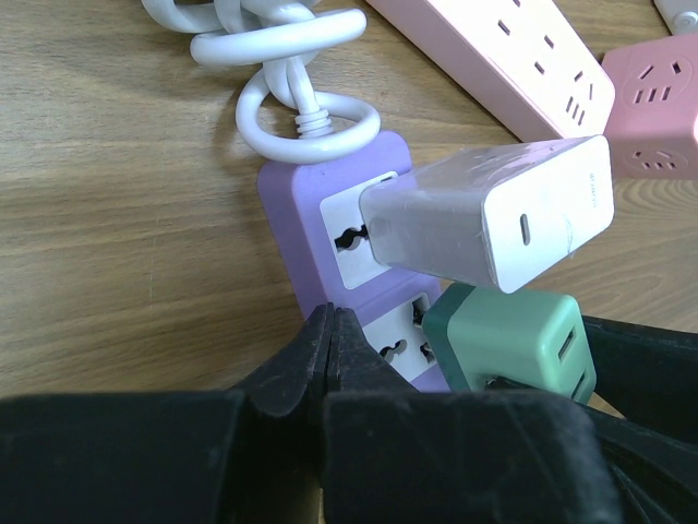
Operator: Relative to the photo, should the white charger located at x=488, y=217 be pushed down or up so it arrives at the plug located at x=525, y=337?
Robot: down
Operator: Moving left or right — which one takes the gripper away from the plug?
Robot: left
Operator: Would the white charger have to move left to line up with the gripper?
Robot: yes
